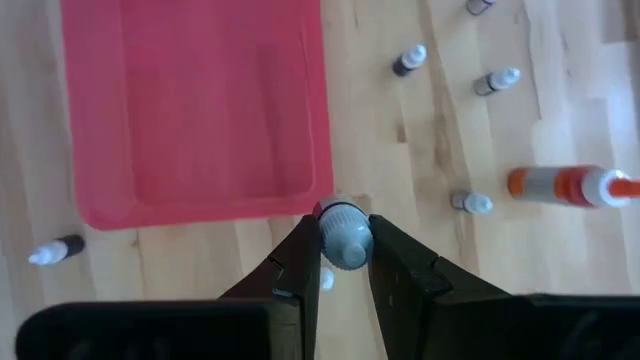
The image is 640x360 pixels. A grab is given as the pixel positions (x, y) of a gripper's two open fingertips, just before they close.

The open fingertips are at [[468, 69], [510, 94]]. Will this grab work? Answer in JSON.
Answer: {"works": true}

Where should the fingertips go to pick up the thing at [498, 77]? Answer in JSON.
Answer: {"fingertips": [[481, 66], [495, 104]]}

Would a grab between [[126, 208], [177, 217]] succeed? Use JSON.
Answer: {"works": false, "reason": "finger_hits_object"}

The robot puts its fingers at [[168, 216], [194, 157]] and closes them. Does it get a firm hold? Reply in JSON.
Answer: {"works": false, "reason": "misses"}

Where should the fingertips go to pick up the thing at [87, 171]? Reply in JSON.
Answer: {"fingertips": [[106, 234], [126, 200]]}

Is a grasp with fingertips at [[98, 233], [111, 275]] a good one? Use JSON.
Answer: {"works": false, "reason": "misses"}

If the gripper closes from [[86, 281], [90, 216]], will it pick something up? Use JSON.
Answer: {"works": false, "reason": "slips"}

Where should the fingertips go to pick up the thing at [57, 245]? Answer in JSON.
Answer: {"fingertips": [[58, 227], [74, 268]]}

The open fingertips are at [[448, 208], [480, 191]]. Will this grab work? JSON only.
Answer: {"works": true}

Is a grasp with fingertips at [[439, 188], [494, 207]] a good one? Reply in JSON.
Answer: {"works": true}

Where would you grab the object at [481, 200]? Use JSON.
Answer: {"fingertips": [[461, 230], [472, 173]]}

